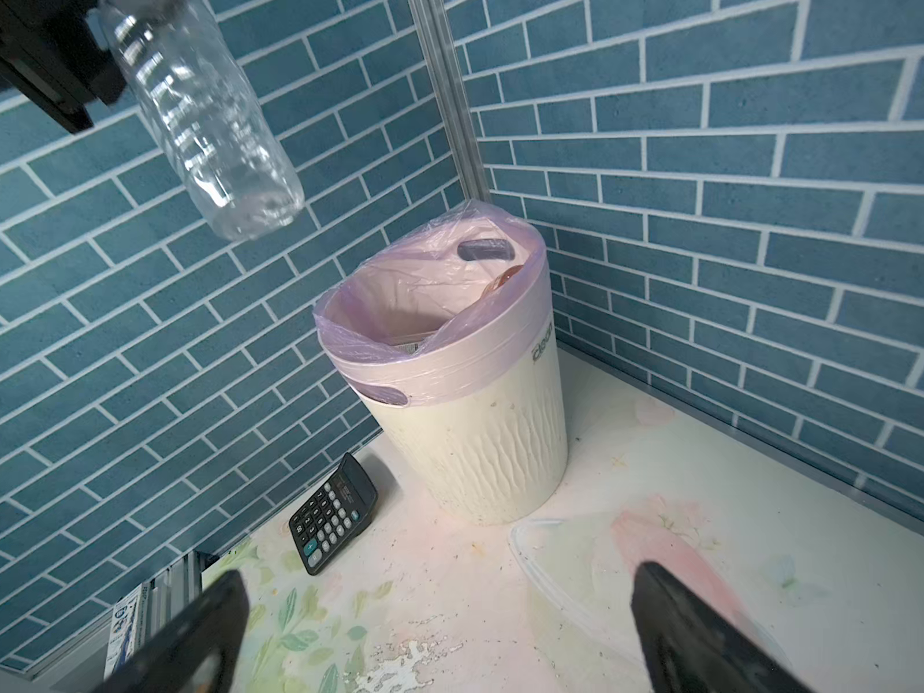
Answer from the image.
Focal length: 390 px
By how much should the gripper move forward to bring its tips level with the bin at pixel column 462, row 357? 24.3 centimeters.
For the bin, what's the left/right correction for the gripper? Right 2.7 centimeters.
